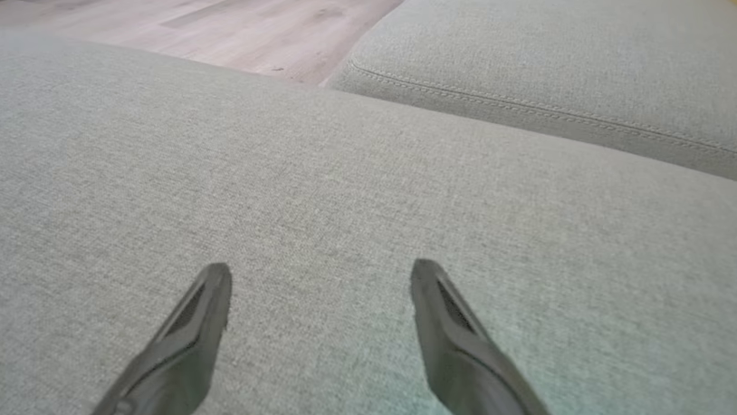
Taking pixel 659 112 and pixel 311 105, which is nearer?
pixel 311 105

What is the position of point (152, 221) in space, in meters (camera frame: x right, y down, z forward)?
(-0.078, 0.005, 0.153)

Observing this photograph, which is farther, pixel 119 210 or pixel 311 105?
pixel 311 105

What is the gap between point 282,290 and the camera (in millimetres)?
135

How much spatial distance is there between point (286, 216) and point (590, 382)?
0.355 ft

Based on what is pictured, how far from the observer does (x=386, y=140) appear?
23.0 centimetres

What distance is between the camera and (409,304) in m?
0.14

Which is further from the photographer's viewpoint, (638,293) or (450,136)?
(450,136)

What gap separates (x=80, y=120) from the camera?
211 mm

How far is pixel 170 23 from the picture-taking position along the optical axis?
159.2 cm

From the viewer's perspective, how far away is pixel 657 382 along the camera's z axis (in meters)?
0.13

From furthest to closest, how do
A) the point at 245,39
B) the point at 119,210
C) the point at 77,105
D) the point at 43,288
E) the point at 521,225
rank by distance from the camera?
the point at 245,39, the point at 77,105, the point at 521,225, the point at 119,210, the point at 43,288

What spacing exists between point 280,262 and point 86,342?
0.06 metres

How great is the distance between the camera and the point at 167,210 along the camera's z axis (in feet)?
0.52

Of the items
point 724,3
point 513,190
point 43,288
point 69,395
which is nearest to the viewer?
point 69,395

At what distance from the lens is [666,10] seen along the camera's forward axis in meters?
0.62

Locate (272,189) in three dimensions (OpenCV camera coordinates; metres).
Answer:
(-0.039, -0.007, 0.178)

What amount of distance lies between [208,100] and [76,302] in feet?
0.52

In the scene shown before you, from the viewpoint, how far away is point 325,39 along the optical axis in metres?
1.58

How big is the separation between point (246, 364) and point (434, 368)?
5.3 cm

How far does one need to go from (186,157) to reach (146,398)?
0.473ft

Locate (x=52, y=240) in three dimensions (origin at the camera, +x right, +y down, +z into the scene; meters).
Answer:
(-0.108, 0.011, 0.139)

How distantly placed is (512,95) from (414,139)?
22.5 centimetres
